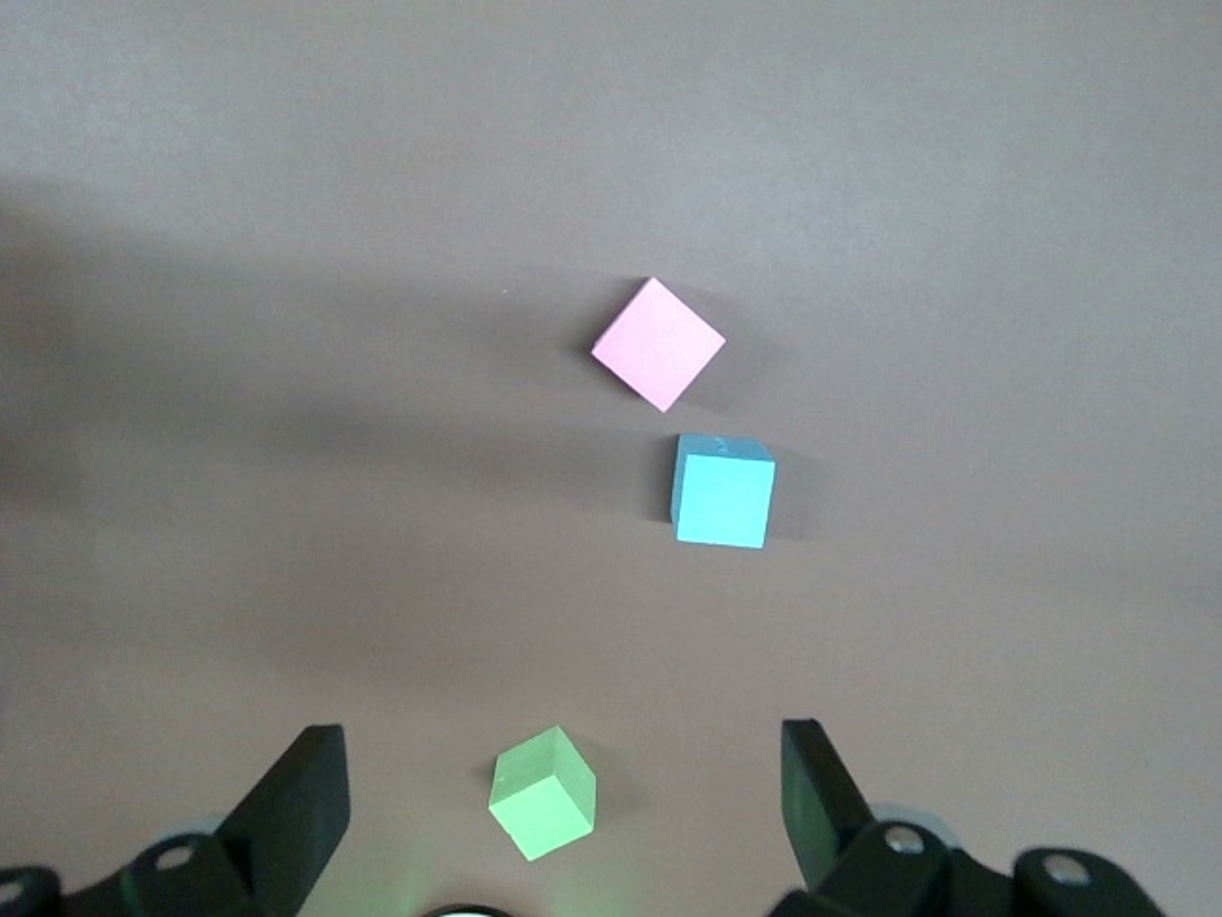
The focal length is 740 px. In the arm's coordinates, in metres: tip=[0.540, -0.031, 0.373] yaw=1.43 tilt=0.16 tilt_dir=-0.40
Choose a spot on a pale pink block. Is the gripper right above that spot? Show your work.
Pale pink block: at (659, 344)
Where the gripper would land: (616, 401)
Offset right in the image ~ 0.029 m
Offset up in the image ~ 0.047 m
Image right, in the arm's axes = (cos(yaw), sin(yaw)) = (cos(1.43), sin(1.43)) = (0.140, 0.990)
Image up, in the arm's axes = (-sin(yaw), cos(yaw)) = (-0.990, 0.140)
Move = offset right * image right + offset up * image up = 0.029 * (0.140, 0.990) + 0.047 * (-0.990, 0.140) = (-0.042, 0.035) m
Goal = tip + move = (0.540, -0.031) + (-0.042, 0.035) = (0.498, 0.004) m
Distance to move = sqrt((-0.042)**2 + 0.035**2) = 0.055 m
Lined up (within 0.02 m)? 0.055 >= 0.02, so no
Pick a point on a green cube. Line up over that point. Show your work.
Green cube: at (541, 803)
Where the gripper would land: (616, 401)
Offset right in the image ~ -0.059 m
Offset up in the image ~ -0.297 m
Image right, in the arm's axes = (cos(yaw), sin(yaw)) = (cos(1.43), sin(1.43)) = (0.140, 0.990)
Image up, in the arm's axes = (-sin(yaw), cos(yaw)) = (-0.990, 0.140)
Move = offset right * image right + offset up * image up = -0.059 * (0.140, 0.990) + (-0.297) * (-0.990, 0.140) = (0.286, -0.100) m
Goal = tip + move = (0.540, -0.031) + (0.286, -0.100) = (0.826, -0.131) m
Distance to move = sqrt(0.286**2 + (-0.100)**2) = 0.303 m
Lined up to begin with (within 0.02 m)? 0.303 >= 0.02, so no
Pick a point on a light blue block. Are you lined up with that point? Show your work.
Light blue block: at (722, 476)
Where the gripper would land: (616, 401)
Offset right in the image ~ 0.070 m
Offset up in the image ~ -0.039 m
Image right, in the arm's axes = (cos(yaw), sin(yaw)) = (cos(1.43), sin(1.43)) = (0.140, 0.990)
Image up, in the arm's axes = (-sin(yaw), cos(yaw)) = (-0.990, 0.140)
Move = offset right * image right + offset up * image up = 0.070 * (0.140, 0.990) + (-0.039) * (-0.990, 0.140) = (0.048, 0.064) m
Goal = tip + move = (0.540, -0.031) + (0.048, 0.064) = (0.588, 0.033) m
Distance to move = sqrt(0.048**2 + 0.064**2) = 0.080 m
Lined up (within 0.02 m)? 0.080 >= 0.02, so no
